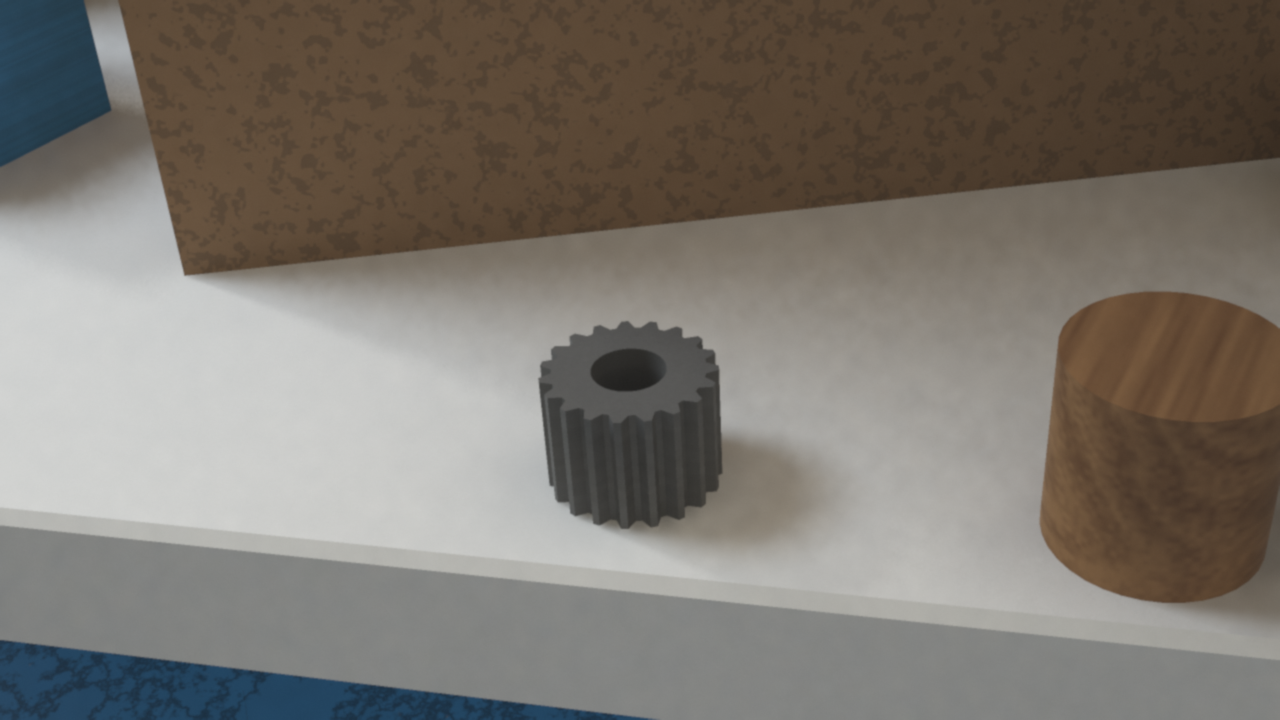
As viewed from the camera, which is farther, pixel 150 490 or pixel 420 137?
pixel 420 137

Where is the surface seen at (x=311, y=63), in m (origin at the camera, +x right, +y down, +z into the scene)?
(-0.060, -0.054, 0.302)

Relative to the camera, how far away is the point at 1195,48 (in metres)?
0.322

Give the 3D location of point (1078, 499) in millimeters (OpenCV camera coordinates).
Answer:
(61, 20, 231)

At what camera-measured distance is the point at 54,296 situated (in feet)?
1.044

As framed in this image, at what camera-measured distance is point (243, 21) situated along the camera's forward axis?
0.296 meters

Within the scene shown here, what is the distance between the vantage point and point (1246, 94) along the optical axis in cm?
33.0

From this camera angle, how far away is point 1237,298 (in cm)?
29.6

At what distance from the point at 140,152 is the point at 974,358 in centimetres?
19.5

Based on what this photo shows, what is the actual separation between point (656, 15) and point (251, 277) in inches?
3.67

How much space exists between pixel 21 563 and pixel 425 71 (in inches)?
4.41

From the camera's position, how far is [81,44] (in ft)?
1.234

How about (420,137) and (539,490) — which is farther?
(420,137)

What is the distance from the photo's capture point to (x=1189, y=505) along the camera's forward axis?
0.727ft

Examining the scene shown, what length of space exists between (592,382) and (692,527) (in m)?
0.027

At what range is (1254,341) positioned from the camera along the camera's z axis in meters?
0.228

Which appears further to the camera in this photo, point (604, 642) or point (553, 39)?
point (553, 39)

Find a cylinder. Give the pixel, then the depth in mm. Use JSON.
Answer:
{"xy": [1163, 445], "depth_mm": 217}
